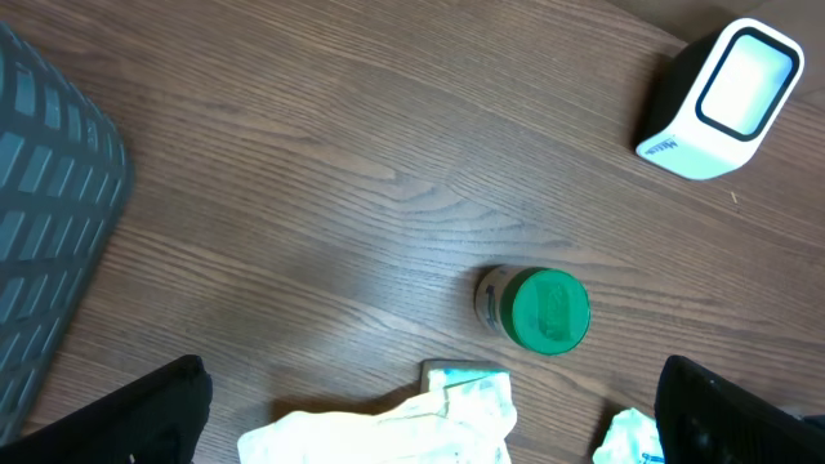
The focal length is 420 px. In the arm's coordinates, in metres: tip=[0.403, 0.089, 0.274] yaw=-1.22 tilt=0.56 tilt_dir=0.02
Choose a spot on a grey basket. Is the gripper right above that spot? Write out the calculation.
Grey basket: pixel (67, 173)
Spot straight below the gripper: (347, 293)
Offset right in the image ≈ -0.161 m
Offset up in the image ≈ 0.074 m
Image right, in the arm's axes = (cos(yaw), sin(yaw)) = (cos(-1.22), sin(-1.22)) = (0.344, -0.939)
Image up, in the arm's axes = (-sin(yaw), cos(yaw)) = (0.939, 0.344)
Move = offset right · image right + offset up · image up = -0.161 · (0.344, -0.939) + 0.074 · (0.939, 0.344) = (0.014, 0.177) m
Goal = tip + move = (0.403, 0.089) + (0.014, 0.177) = (0.417, 0.266) m
Length of the move = √(0.014² + 0.177²) = 0.178 m
Lined up (within 0.02 m)? 0.178 ≥ 0.02, so no
